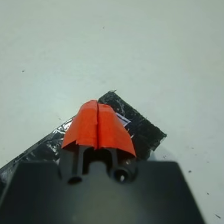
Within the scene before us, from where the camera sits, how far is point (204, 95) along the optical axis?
19.9 centimetres

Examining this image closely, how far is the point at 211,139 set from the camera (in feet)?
0.53

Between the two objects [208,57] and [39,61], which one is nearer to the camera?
[39,61]

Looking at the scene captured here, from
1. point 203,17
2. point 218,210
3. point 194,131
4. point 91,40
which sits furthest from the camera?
point 203,17

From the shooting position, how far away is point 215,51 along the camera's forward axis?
264mm

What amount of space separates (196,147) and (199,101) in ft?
0.19

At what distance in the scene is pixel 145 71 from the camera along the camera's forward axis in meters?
0.21

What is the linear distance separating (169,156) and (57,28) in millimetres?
204

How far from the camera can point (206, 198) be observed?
0.13 metres

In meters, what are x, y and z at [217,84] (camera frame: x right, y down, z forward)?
(0.121, -0.031, 0.216)

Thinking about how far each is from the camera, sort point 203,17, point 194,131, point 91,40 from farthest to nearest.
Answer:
point 203,17, point 91,40, point 194,131

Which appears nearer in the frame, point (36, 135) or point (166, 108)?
point (36, 135)

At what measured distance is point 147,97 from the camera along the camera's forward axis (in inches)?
7.13

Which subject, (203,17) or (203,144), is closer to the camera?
(203,144)

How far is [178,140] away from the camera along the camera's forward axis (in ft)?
0.50

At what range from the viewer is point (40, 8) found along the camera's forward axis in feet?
0.83

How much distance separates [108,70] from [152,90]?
2.04 inches

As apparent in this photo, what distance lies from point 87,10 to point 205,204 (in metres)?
0.28

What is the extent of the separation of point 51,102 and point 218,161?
14.8 centimetres

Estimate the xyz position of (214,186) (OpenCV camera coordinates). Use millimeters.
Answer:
(75, 55, 134)

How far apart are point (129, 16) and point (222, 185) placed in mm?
258

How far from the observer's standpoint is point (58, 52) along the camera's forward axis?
0.660 ft

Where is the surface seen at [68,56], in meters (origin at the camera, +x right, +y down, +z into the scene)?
(-0.048, -0.062, 0.200)
